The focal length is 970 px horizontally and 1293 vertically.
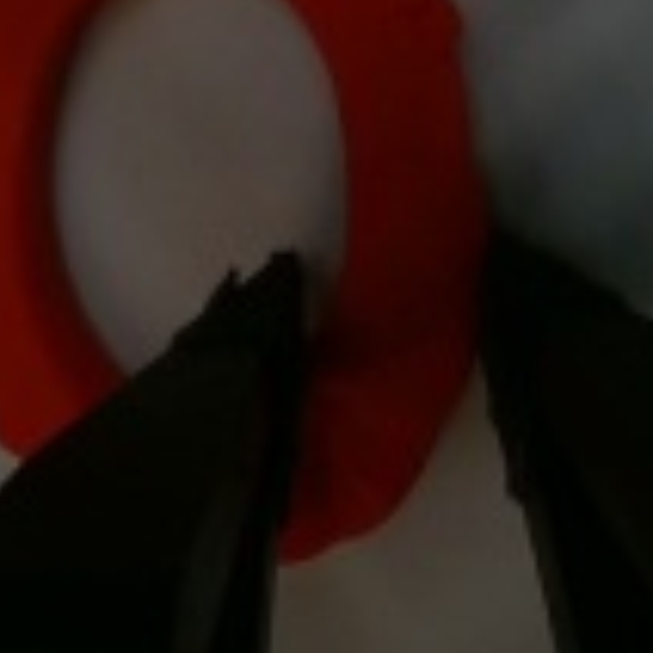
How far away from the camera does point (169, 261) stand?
0.502 ft

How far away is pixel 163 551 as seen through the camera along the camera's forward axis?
0.079 metres

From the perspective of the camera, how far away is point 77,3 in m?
0.136

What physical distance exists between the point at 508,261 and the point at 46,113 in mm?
71

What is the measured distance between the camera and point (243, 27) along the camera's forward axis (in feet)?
0.454

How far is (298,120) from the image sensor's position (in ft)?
0.466

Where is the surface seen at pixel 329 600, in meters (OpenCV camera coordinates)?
(0.001, 0.034, 0.169)

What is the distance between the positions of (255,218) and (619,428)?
7.0cm

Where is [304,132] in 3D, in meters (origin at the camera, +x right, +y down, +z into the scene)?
(-0.003, -0.022, 0.142)

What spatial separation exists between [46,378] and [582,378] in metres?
0.089

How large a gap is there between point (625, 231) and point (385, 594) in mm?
61

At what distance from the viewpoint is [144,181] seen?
150mm

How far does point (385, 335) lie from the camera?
0.142m

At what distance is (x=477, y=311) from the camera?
0.461 feet

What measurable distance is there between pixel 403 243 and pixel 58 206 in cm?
5.6

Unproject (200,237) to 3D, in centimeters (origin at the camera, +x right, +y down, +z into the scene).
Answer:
(-2.0, -1.1, 15.1)

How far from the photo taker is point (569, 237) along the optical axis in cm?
14.1
